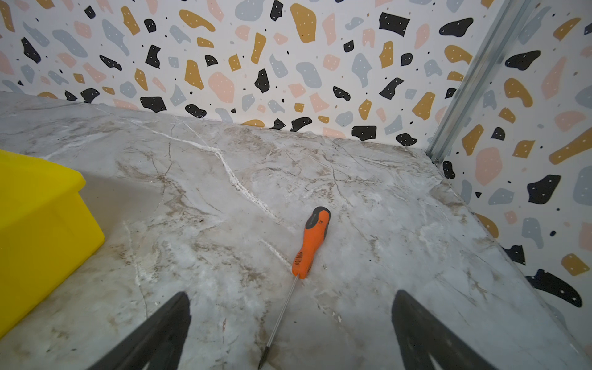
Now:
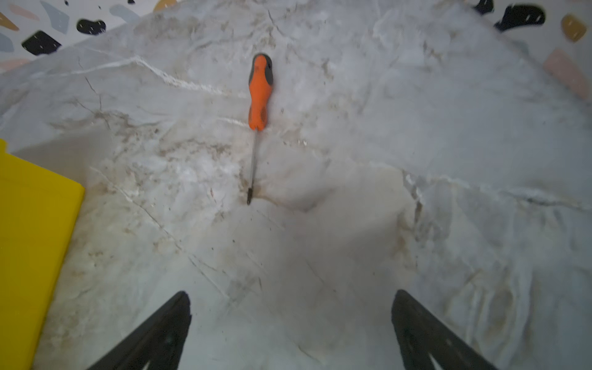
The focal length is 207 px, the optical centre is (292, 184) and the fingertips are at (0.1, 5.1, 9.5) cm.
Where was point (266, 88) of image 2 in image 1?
[320, 240]
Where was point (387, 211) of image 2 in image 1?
out of view
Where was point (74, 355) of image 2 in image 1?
out of view
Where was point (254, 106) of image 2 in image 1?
[305, 254]
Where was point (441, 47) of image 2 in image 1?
[485, 284]
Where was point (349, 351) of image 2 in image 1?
out of view
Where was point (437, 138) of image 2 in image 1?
out of view
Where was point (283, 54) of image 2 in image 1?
[337, 212]
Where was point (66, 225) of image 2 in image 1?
[58, 276]
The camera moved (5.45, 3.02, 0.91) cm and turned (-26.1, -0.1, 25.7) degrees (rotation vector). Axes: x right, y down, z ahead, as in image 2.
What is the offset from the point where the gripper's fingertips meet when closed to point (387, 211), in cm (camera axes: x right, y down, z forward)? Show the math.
Match in image 1: out of view, so can't triangulate
Depth ≈ 16.1 cm
Right of the camera = (x - centre x) * depth / focal length = (387 - 292) * 16.1 / 207 = 7.4 cm
Down from the camera = (y - centre y) * depth / focal length = (211 - 184) * 16.1 / 207 = 2.1 cm
Offset = (right, down, depth) - fingertips = (7.4, 2.1, 16.1) - (0.1, 5.1, 9.5) = (7.3, -3.0, 6.6) cm
Between the fingers? no
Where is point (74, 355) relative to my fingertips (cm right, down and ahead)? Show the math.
Match in image 1: out of view, so can't triangulate
Depth ≈ 16.2 cm
Right of the camera ≈ -17.1 cm
Down from the camera ≈ 12.6 cm
Offset = (right, down, depth) - fingertips = (-17.1, 12.6, 16.2) - (0.1, 5.1, 9.5) = (-17.2, 7.5, 6.7) cm
Between the fingers? no
